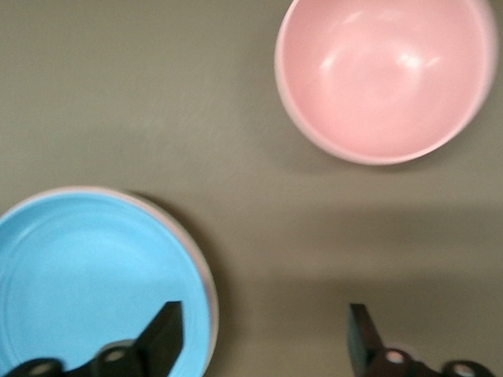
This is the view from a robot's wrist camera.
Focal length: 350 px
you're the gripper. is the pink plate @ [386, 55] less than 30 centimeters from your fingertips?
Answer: Yes.
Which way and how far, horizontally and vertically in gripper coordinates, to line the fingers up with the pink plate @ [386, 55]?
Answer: Right 8.1 centimeters; up 14.7 centimeters.
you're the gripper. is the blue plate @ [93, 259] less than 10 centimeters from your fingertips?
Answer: No.
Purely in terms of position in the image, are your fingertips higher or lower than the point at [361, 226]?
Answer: Lower.
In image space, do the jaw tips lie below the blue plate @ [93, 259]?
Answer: Yes.
